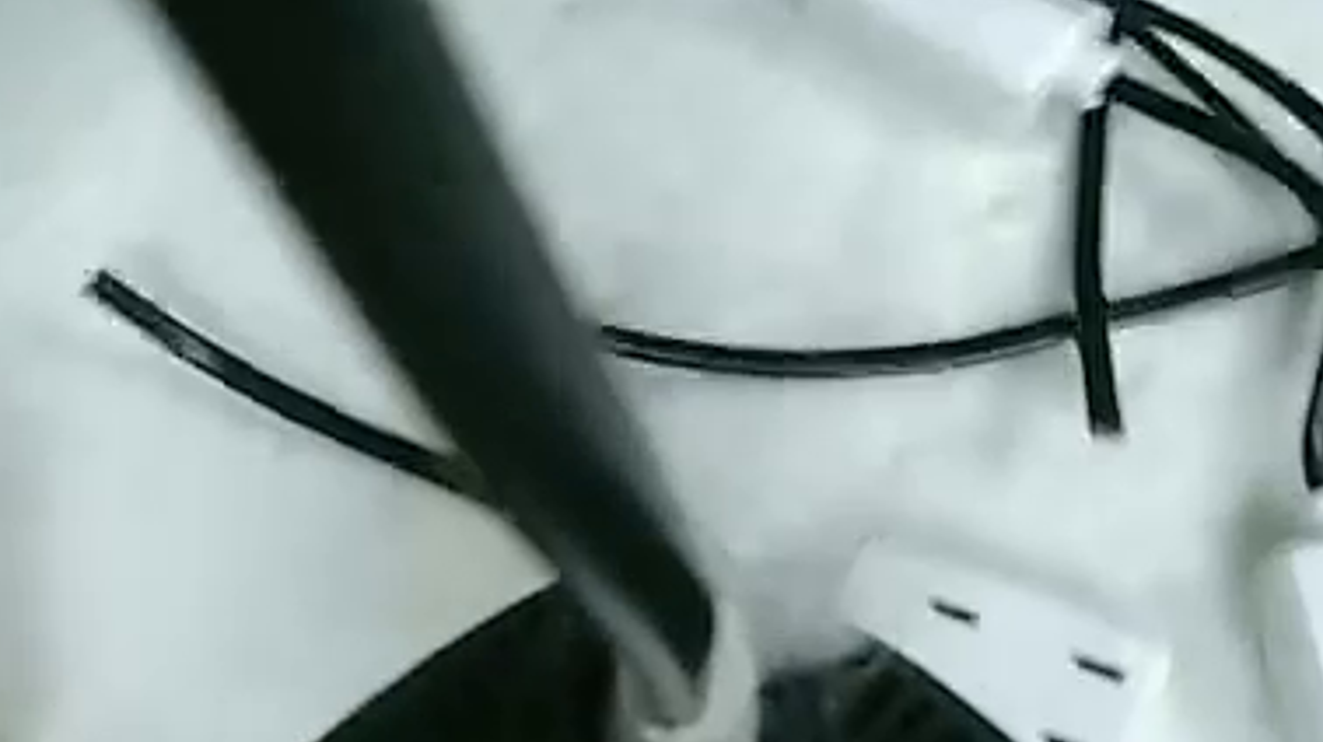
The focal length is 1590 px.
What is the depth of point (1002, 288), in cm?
27.8
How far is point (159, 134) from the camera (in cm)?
31.1
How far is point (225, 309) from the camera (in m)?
0.292
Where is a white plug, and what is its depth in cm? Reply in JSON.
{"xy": [1058, 673], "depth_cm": 24.7}
